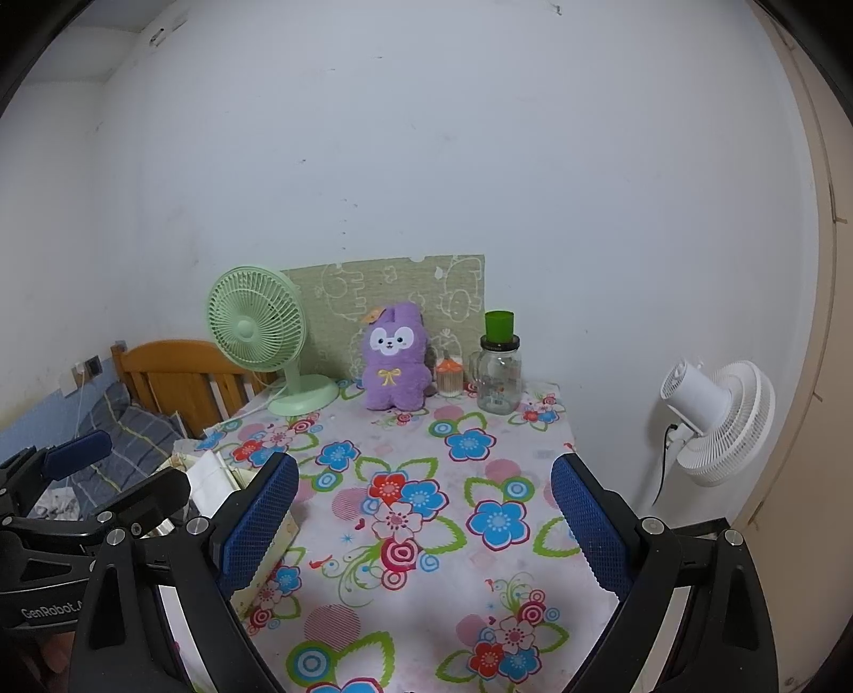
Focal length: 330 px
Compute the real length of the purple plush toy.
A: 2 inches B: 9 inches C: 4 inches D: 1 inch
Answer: B: 9 inches
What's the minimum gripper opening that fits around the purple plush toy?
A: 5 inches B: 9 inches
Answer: A: 5 inches
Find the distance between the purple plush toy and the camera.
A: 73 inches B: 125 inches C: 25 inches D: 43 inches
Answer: C: 25 inches
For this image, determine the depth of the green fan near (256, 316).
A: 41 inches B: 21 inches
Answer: B: 21 inches
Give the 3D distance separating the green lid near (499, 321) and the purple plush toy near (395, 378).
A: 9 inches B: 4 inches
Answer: A: 9 inches
